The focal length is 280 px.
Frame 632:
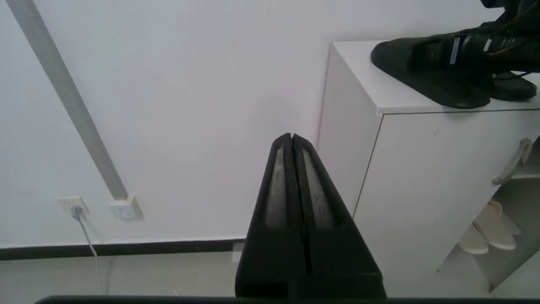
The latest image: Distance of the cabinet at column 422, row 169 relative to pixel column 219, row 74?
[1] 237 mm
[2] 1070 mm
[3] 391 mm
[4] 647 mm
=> 3
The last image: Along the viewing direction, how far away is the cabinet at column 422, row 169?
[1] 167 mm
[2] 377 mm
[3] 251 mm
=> 2
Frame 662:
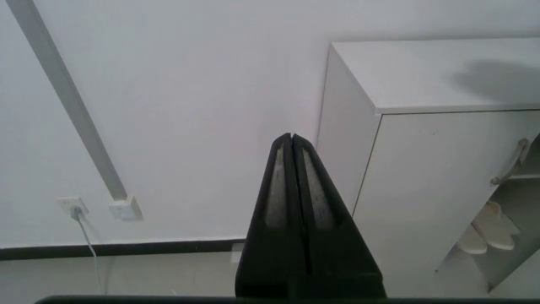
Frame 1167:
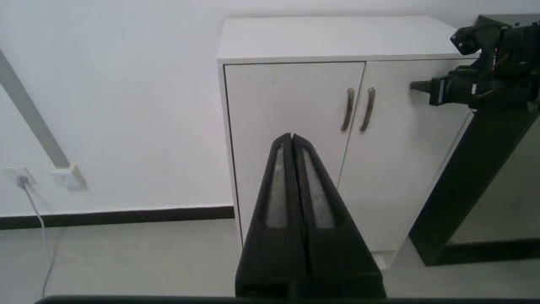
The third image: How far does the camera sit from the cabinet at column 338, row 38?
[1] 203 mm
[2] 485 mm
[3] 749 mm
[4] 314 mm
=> 2
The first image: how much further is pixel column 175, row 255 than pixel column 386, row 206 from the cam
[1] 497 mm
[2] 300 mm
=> 1
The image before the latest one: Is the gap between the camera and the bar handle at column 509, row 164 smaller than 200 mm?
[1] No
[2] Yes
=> 1
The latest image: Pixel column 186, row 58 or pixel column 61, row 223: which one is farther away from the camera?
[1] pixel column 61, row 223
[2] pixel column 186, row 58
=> 1
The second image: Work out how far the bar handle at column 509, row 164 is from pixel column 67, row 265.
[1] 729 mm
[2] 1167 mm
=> 2
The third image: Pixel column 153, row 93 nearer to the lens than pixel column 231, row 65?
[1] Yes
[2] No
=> 2
